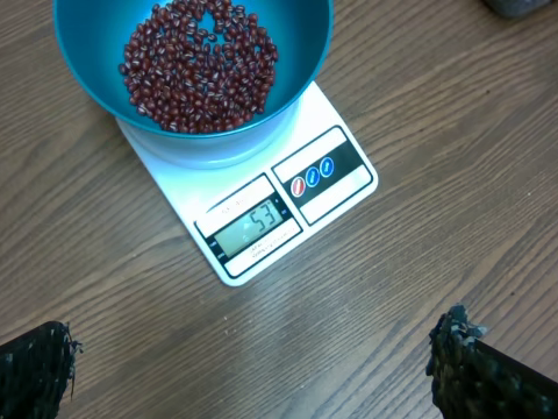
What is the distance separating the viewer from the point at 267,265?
0.305 m

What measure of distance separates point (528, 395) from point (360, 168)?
25.4 cm

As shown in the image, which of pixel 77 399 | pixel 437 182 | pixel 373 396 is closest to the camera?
pixel 77 399

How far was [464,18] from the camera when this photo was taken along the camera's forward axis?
36.7 centimetres

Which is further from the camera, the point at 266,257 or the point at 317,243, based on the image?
the point at 317,243

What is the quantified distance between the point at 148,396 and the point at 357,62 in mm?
329

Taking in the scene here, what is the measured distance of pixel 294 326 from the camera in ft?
0.989

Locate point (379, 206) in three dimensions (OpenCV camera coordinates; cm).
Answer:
(8.5, -0.2, 32.6)

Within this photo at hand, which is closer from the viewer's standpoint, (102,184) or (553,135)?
(102,184)

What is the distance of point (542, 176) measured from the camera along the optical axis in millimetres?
350

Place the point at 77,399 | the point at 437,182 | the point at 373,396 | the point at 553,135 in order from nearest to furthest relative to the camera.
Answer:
the point at 77,399
the point at 373,396
the point at 437,182
the point at 553,135

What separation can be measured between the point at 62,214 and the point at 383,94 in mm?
291

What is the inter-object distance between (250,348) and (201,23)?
25.4 centimetres

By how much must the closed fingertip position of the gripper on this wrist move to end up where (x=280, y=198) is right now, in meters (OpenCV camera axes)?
(0.008, -0.043, 0.202)

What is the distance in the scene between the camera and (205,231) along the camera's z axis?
284 millimetres

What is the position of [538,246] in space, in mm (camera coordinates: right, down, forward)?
(225, 32, 339)

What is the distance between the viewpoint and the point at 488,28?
0.368 metres

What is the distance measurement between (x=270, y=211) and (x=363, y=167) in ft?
0.279

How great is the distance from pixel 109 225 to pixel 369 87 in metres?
0.252

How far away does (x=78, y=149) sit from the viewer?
0.300m

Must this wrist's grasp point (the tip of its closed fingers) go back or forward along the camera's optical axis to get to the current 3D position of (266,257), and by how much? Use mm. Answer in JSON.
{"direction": "forward", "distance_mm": 197}

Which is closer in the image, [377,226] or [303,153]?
[303,153]

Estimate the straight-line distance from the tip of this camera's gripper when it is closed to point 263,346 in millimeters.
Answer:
214

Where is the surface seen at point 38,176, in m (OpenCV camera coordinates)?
(-0.194, -0.027, 0.293)

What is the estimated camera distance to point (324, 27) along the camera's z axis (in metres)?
0.234

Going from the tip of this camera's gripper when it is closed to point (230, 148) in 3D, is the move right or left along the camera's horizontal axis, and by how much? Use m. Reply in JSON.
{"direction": "left", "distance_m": 0.029}

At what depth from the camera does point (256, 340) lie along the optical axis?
0.970 ft
